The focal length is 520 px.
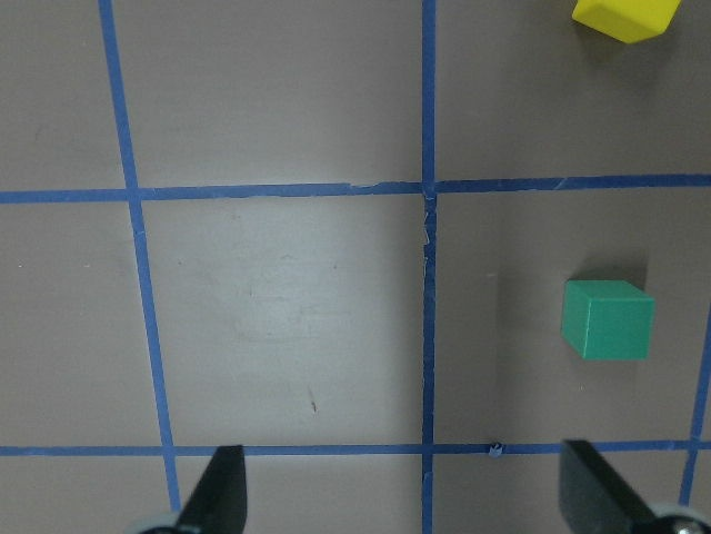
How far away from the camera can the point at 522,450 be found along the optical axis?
0.472m

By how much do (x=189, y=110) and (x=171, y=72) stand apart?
30 millimetres

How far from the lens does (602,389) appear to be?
1.490ft

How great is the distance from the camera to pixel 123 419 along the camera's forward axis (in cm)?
47.4

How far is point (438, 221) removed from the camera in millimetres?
419

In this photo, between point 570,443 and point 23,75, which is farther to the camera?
point 23,75

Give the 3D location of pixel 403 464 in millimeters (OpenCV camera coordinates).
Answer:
(42, 181, 479)

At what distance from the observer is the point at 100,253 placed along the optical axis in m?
0.433

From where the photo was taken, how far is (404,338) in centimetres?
44.6

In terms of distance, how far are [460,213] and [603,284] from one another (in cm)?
13.0

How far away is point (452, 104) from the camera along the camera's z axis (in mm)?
394

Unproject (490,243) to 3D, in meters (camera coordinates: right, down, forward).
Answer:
(0.108, -0.021, 0.422)

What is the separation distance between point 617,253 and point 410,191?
0.581 ft

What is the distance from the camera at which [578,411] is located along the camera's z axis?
0.460 metres

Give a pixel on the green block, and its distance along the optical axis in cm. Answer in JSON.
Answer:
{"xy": [607, 318], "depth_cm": 38.3}

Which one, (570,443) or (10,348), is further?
(10,348)

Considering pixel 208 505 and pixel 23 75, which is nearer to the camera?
pixel 208 505

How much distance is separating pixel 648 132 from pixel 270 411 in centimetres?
38.9
